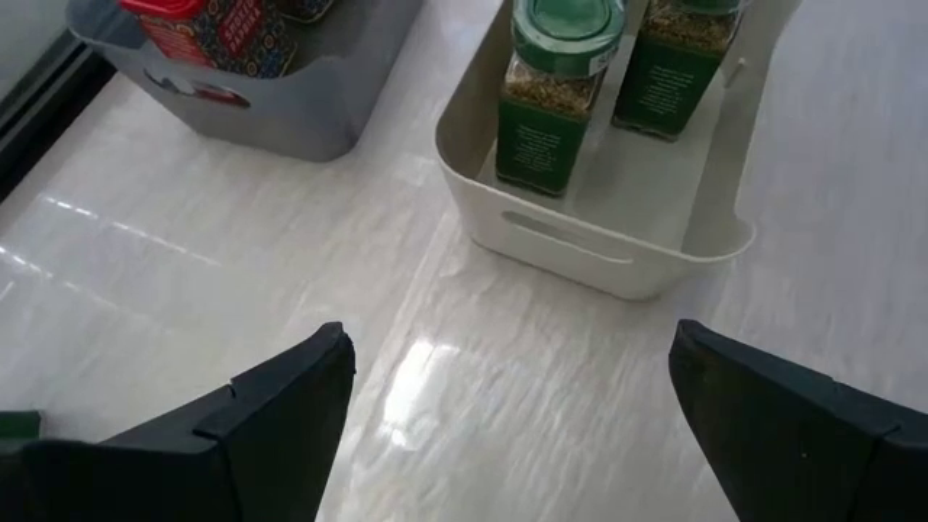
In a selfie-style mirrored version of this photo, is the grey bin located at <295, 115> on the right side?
yes
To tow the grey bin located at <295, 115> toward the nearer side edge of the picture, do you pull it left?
yes
